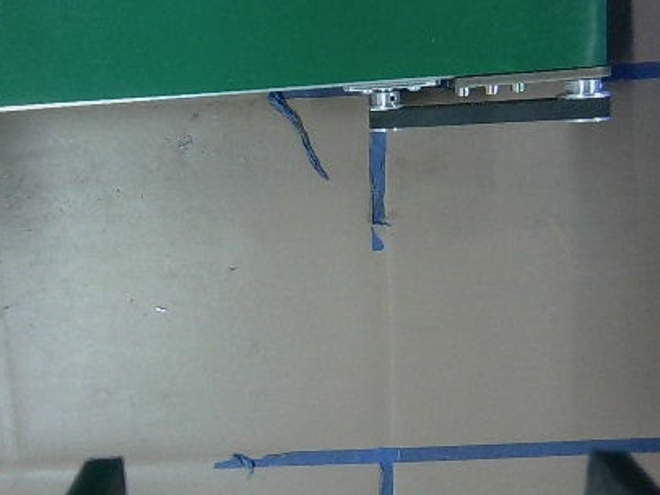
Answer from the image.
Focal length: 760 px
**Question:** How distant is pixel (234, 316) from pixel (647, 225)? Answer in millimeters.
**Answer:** 265 millimeters

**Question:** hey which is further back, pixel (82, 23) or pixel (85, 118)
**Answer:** It would be pixel (85, 118).

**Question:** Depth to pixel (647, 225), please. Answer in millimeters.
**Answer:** Its depth is about 479 millimeters.

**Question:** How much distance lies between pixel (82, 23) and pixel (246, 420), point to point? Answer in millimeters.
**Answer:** That's roughly 271 millimeters.

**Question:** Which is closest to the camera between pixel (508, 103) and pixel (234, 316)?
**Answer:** It's pixel (508, 103).

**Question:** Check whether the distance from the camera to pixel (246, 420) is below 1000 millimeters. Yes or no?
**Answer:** yes

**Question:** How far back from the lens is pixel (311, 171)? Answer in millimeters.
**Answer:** 467 millimeters.

